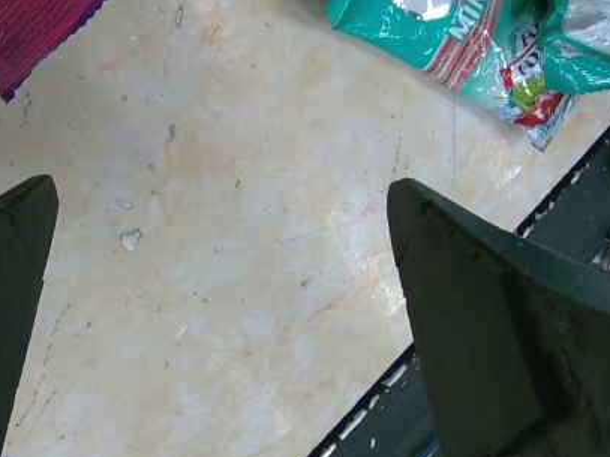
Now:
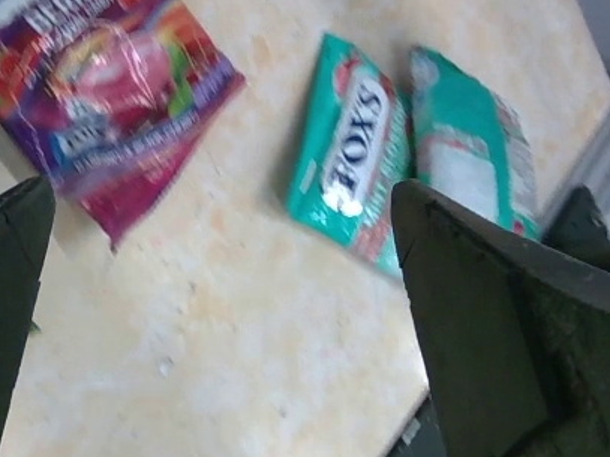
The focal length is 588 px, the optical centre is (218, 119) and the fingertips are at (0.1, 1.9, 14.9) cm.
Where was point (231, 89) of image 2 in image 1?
out of view
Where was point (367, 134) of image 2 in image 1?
out of view
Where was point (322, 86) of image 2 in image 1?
out of view
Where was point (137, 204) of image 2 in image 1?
[53, 15]
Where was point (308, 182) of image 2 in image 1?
out of view
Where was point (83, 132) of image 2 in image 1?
out of view
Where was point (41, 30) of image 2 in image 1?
out of view
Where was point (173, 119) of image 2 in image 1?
out of view
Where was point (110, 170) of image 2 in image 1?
out of view
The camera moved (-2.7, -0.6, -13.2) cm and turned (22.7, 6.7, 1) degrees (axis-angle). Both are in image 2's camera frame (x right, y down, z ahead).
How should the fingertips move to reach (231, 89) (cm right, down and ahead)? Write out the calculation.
In image 1: out of view, so can't triangulate
Depth by eye ≈ 34.2 cm
Right of the camera = (x - centre x) * depth / focal length = (231 - 218) * 34.2 / 588 = 0.8 cm
Down from the camera = (y - centre y) * depth / focal length = (89 - 119) * 34.2 / 588 = -1.7 cm
Offset = (right, down, depth) - fingertips = (0.8, -1.7, 34.2) - (0.1, 1.9, 14.9) = (0.7, -3.6, 19.3) cm
Between the fingers? no
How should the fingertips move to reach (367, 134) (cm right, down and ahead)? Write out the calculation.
In image 1: out of view, so can't triangulate
Depth by eye ≈ 38.9 cm
Right of the camera = (x - centre x) * depth / focal length = (367 - 218) * 38.9 / 588 = 9.9 cm
Down from the camera = (y - centre y) * depth / focal length = (134 - 119) * 38.9 / 588 = 1.0 cm
Offset = (right, down, depth) - fingertips = (9.9, 1.0, 38.9) - (0.1, 1.9, 14.9) = (9.8, -0.9, 24.0) cm
Between the fingers? no
